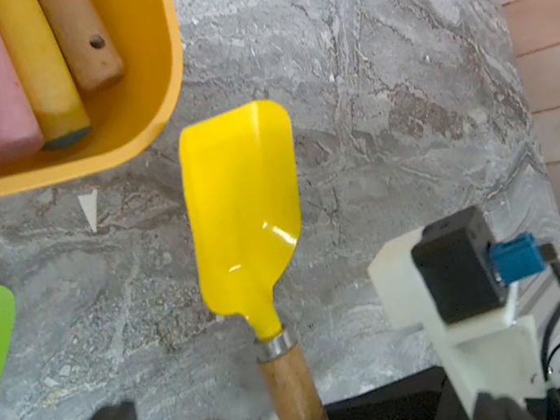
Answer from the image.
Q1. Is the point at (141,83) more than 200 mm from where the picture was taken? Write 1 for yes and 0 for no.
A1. 1

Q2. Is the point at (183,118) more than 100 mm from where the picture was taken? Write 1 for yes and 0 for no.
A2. 1

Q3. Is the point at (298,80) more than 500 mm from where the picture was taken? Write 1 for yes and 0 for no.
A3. 0

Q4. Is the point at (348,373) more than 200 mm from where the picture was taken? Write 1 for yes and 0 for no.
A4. 1

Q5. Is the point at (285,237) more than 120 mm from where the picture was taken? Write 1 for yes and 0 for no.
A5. 1

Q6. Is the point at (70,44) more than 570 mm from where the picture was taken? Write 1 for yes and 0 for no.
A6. 0

